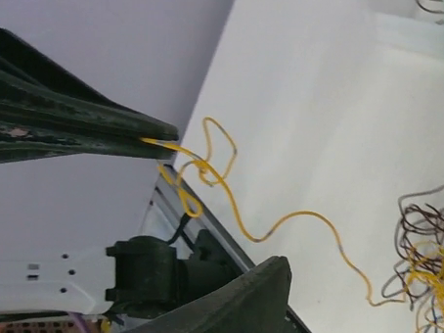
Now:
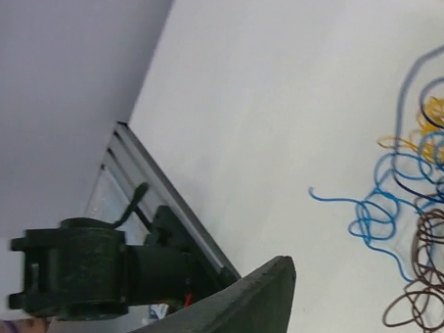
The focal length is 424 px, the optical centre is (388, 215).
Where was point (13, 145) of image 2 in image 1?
[82, 187]
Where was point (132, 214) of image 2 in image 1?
[179, 237]
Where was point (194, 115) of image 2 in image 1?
[228, 154]
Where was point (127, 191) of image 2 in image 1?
[173, 221]
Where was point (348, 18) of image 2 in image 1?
[347, 71]
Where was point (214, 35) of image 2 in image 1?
[244, 89]
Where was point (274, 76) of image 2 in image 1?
[292, 119]
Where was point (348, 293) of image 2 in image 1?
[353, 284]
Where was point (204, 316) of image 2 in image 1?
on the gripper
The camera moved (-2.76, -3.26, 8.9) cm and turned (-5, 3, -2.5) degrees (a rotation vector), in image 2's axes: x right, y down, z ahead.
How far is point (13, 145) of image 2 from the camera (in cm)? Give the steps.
In image 1: (82, 187)
Lens distortion: too large to triangulate
Depth ≈ 56.9 cm
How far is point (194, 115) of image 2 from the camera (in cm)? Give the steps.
In image 1: (228, 154)
Lens distortion: small
Without the rotation = (228, 154) rotated by (5, -3, 2.5) degrees = (203, 106)
Shift in x = 203 - 194 = 9 px, too small to triangulate
Depth ≈ 50.7 cm
